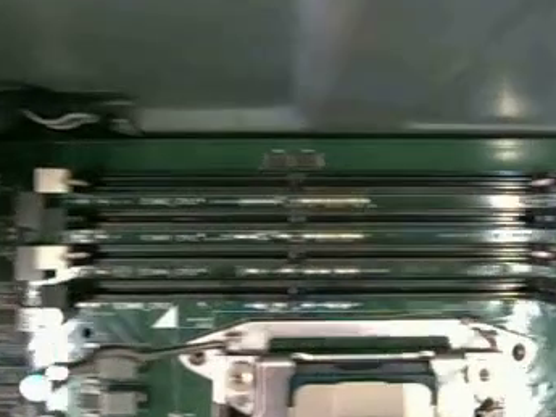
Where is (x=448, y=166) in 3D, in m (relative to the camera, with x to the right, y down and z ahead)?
(0.050, -0.012, 0.185)

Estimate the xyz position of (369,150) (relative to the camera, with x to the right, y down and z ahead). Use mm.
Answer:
(27, -17, 185)

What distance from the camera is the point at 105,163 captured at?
186mm

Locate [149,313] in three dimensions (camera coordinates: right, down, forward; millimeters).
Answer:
(-37, 30, 185)

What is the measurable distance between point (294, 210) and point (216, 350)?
4.5cm

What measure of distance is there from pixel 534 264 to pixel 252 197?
0.274 feet

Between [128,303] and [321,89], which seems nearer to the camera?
[321,89]

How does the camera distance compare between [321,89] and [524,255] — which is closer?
[321,89]

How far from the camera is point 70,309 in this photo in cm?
18.2

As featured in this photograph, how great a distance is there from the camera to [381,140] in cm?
18.5

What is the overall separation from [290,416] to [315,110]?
8.5cm

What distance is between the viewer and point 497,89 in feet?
0.432

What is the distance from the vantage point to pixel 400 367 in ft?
0.588

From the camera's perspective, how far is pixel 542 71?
0.116 m

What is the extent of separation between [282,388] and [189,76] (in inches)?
3.62

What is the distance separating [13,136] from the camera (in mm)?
187

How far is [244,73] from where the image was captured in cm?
12.7

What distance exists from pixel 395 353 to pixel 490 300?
3.2 cm

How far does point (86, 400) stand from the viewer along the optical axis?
0.185m

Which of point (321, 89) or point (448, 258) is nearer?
point (321, 89)
